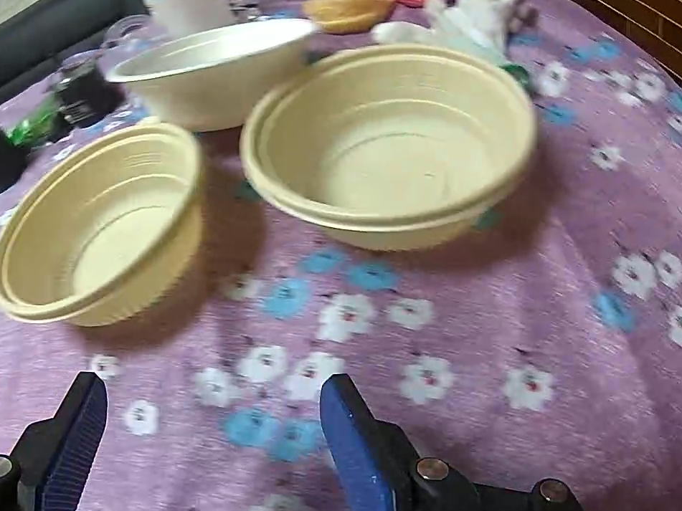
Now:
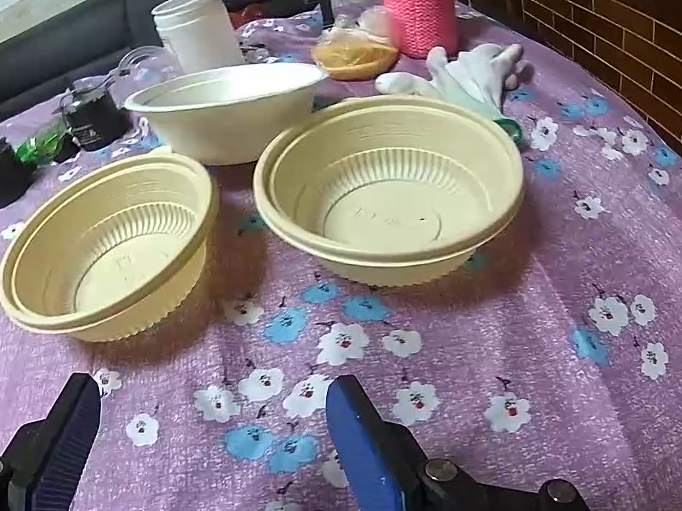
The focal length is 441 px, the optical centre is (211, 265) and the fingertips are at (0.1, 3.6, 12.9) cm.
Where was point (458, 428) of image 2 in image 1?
[473, 407]
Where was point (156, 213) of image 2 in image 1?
[148, 187]
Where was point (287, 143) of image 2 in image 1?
[278, 103]
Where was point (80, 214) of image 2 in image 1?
[71, 194]
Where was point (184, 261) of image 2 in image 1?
[176, 235]
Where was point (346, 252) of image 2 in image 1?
[347, 217]
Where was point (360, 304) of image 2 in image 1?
[364, 272]
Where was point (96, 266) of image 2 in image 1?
[88, 248]
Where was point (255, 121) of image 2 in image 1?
[245, 82]
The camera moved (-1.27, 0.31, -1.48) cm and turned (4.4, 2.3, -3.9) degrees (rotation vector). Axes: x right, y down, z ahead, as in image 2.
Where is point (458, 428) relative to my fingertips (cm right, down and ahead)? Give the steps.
Same point in image 1: (473, 407)
Lens distortion: too large to triangulate
Depth by eye: about 15.0 cm
Right of the camera: about 10.1 cm
Down from the camera: about 6.7 cm
From the fingertips = (right, down, depth) - fingertips = (10.1, 6.7, 15.0) - (0.1, 3.6, 12.9) = (10.0, 3.1, 2.1) cm
Between the fingers? no
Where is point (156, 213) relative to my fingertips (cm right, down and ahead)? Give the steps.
Same point in image 1: (148, 187)
Lens distortion: small
Corrected for the turn = (148, 187) rotated by (-4.4, -2.3, 3.9) degrees = (135, 216)
Shift in x = 135 - 156 = -21 px
Pixels from centre = 135 - 211 = -76 px
Depth = (focal length * move right - pixels from centre * move ahead) / shift = (441 * (-1.27) - (-76) * (-1.48)) / (-21) = (-560.07 - 112.48) / (-21) = -672.55 / (-21) = 32.0 cm
Right of the camera = (x - centre x) * depth / focal length = (156 - 211) * 32.0 / 441 = -4.0 cm
Down from the camera = (y - centre y) * depth / focal length = (213 - 265) * 32.0 / 441 = -3.8 cm
From the fingertips = (right, down, depth) - fingertips = (-4.0, -3.8, 32.0) - (0.1, 3.6, 12.9) = (-4.1, -7.4, 19.1) cm
Between the fingers? no
